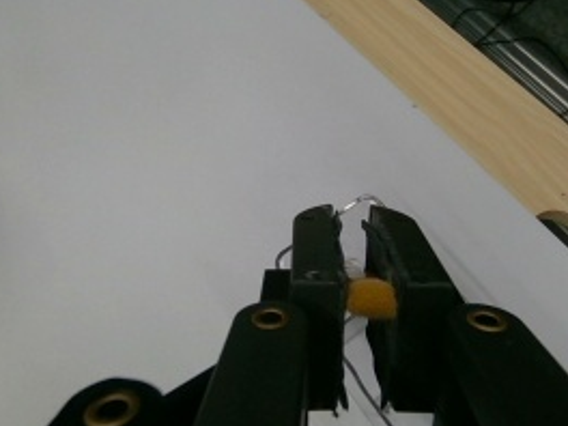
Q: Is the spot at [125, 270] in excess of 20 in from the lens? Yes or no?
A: no
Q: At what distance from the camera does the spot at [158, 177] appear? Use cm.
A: 36.2 cm
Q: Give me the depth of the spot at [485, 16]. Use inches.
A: 49.6 in
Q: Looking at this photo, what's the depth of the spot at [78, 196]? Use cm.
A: 36.1 cm
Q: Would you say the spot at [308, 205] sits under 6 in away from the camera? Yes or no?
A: no
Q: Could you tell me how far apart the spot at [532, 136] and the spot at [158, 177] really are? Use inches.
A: 12.0 in
